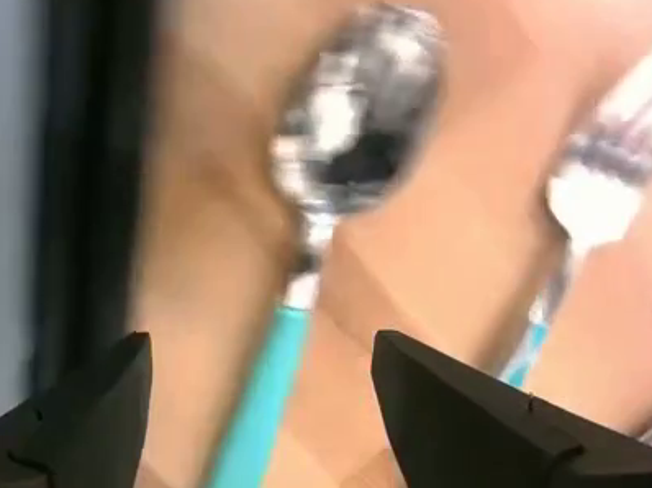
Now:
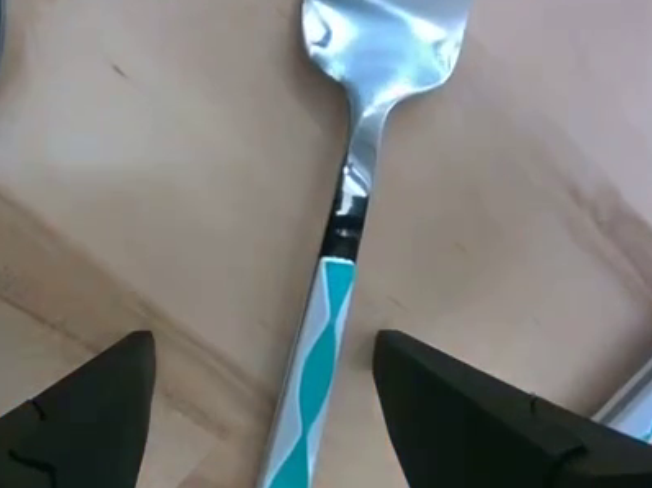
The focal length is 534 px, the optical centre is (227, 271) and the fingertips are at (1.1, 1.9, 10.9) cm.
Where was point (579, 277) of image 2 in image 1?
out of view
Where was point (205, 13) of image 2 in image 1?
[495, 179]
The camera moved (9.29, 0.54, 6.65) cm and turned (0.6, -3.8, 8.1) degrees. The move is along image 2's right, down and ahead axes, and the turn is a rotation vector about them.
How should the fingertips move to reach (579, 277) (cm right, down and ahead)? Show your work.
In image 1: out of view, so can't triangulate
Depth by eye ≈ 10.5 cm
Right of the camera = (x − centre x) × depth / focal length = (579 − 227) × 10.5 / 534 = 6.9 cm
Down from the camera = (y − centre y) × depth / focal length = (277 − 271) × 10.5 / 534 = 0.1 cm
From the fingertips = (right, down, depth) − fingertips = (6.9, 0.1, 10.5) − (1.1, 1.9, 10.9) = (5.8, -1.8, -0.4) cm
Is that point where the fingertips would close? no
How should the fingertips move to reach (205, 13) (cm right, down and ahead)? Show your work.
In image 1: (495, 179)
Lens distortion: small
Corrected for the turn = (495, 179) rotated by (-0.6, 3.8, -8.1) degrees = (524, 141)
Shift in x = 524 − 205 = 319 px
Pixels from centre = 524 − 227 = 297 px
Depth = (focal length × move right − pixels from centre × move ahead) / shift = (534 × 9.29 − 297 × 6.65) / 319 = (4960.86 − 1975.05) / 319 = 2985.81 / 319 = 9.4 cm
Right of the camera = (x − centre x) × depth / focal length = (205 − 227) × 9.4 / 534 = -0.4 cm
Down from the camera = (y − centre y) × depth / focal length = (13 − 271) × 9.4 / 534 = -4.5 cm
From the fingertips = (right, down, depth) − fingertips = (-0.4, -4.5, 9.4) − (1.1, 1.9, 10.9) = (-1.5, -6.4, -1.5) cm
Is that point where the fingertips would close? no
